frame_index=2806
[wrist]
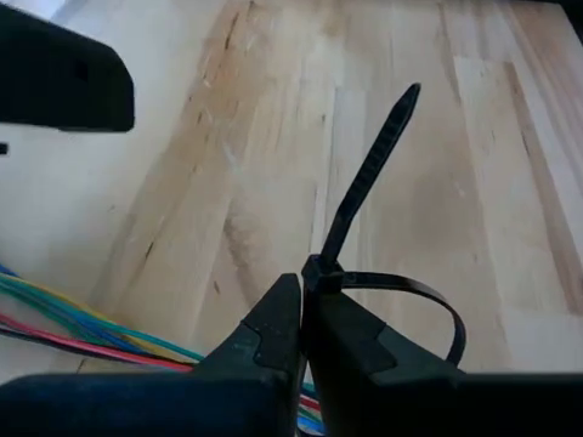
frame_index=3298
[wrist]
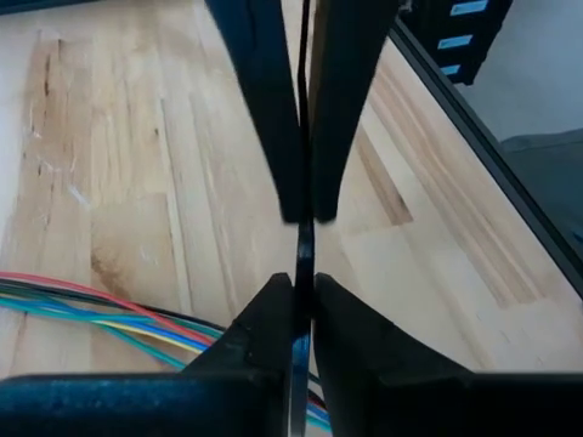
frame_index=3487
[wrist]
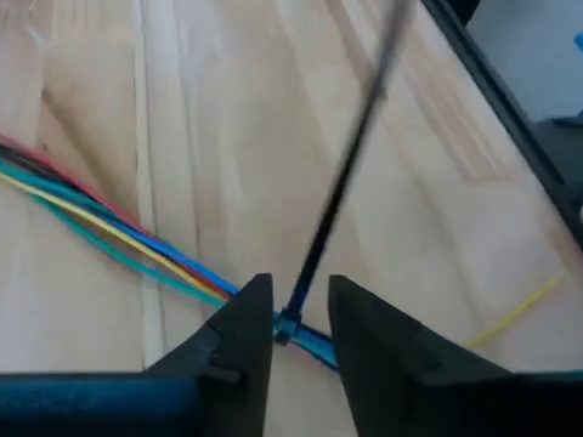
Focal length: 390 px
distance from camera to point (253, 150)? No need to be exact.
198 mm
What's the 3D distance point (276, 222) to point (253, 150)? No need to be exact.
43 mm
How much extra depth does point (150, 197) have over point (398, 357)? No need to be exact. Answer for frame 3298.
179 mm
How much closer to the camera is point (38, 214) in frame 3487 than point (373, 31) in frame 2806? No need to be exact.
171 mm
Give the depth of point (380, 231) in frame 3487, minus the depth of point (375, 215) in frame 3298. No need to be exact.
-54 mm
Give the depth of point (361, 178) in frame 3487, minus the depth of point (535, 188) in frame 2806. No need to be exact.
-43 mm
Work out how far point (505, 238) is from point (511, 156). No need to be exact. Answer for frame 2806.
67 mm
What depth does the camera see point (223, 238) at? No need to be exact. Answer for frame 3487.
171 mm
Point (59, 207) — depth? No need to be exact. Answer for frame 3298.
235 mm
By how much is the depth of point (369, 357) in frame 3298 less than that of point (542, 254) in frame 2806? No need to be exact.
154 mm
